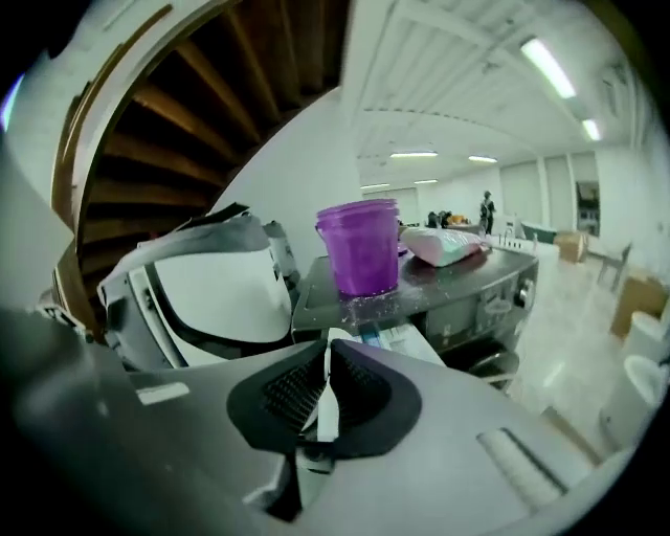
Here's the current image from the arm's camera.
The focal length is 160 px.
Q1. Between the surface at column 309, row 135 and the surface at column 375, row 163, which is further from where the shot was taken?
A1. the surface at column 375, row 163

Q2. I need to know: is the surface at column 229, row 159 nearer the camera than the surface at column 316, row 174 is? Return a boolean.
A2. true

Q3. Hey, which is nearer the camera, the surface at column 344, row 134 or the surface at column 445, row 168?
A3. the surface at column 344, row 134

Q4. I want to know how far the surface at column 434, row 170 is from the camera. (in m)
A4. ~3.47 metres

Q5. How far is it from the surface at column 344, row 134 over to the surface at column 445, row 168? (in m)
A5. ~3.69 metres

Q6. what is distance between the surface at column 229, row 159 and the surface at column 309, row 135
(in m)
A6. ~0.80 metres

